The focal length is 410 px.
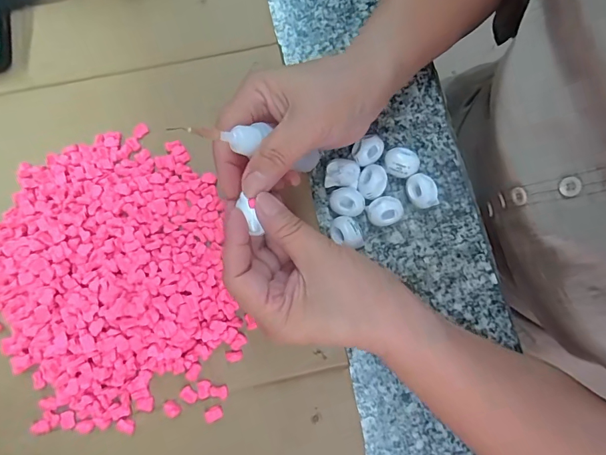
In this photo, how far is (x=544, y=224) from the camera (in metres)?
0.253

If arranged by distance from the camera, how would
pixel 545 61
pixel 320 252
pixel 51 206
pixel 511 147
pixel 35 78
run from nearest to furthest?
pixel 320 252, pixel 545 61, pixel 511 147, pixel 51 206, pixel 35 78

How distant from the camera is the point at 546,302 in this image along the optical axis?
0.275 m

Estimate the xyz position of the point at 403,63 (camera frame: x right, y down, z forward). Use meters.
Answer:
(0.069, -0.113, 0.277)

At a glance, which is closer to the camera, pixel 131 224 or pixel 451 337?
pixel 451 337

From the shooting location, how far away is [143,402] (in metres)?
0.277

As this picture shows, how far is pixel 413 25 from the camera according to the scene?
275mm

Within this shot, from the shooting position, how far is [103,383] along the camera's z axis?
269 mm

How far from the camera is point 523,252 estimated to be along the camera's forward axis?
289 mm

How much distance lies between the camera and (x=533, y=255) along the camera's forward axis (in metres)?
0.277

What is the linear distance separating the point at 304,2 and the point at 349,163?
164 mm

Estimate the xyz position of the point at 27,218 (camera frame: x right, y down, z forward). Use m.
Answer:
(-0.198, -0.006, 0.293)

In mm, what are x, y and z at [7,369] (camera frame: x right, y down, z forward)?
(-204, 98, 282)

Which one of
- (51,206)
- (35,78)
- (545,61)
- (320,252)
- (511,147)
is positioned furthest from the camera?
(35,78)

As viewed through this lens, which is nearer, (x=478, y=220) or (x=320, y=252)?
(x=320, y=252)

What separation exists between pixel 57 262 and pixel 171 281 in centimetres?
8.3

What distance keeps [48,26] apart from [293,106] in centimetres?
26.4

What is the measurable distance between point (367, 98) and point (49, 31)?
28.8 cm

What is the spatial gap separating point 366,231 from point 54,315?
0.738ft

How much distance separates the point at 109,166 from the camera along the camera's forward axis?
0.308 meters

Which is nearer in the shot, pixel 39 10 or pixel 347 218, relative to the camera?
pixel 347 218

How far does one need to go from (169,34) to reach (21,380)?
287 mm

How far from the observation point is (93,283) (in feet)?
0.921
